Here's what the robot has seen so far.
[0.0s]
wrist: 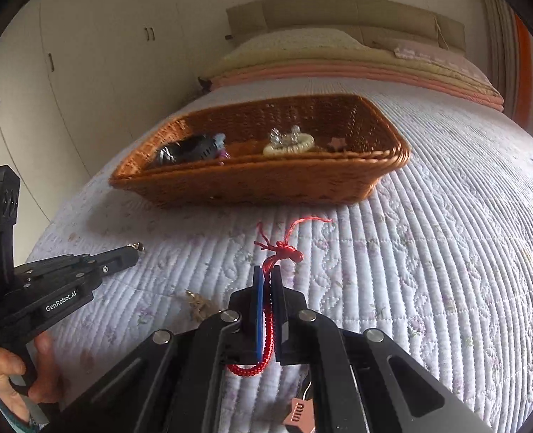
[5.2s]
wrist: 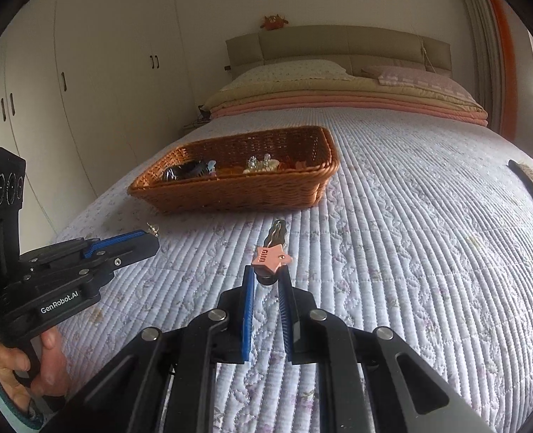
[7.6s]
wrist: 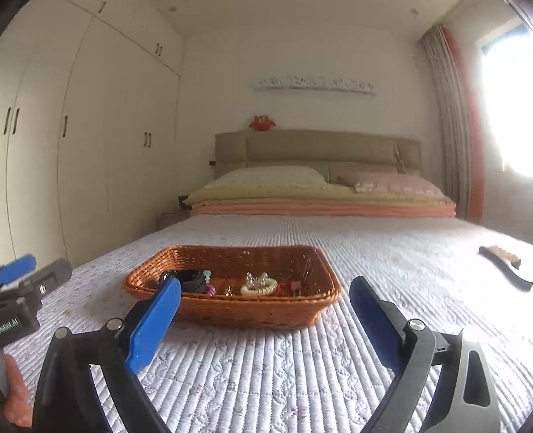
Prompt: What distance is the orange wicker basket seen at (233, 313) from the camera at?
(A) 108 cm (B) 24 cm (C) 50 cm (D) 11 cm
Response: (B) 24 cm

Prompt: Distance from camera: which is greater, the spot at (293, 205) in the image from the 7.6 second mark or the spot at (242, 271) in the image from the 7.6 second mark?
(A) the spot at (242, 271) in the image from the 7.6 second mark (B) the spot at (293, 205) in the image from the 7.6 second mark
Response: (B) the spot at (293, 205) in the image from the 7.6 second mark

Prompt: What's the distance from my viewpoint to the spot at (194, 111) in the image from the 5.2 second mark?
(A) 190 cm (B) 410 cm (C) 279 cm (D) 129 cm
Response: (A) 190 cm

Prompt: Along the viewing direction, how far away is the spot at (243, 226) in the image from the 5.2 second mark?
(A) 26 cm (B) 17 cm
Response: (A) 26 cm

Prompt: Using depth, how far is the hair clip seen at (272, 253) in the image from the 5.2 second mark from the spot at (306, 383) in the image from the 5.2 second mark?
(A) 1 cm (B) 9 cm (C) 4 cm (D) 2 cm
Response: (B) 9 cm

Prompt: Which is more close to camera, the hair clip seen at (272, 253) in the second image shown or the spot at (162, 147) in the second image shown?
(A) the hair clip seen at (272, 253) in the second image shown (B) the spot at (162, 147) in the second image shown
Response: (A) the hair clip seen at (272, 253) in the second image shown

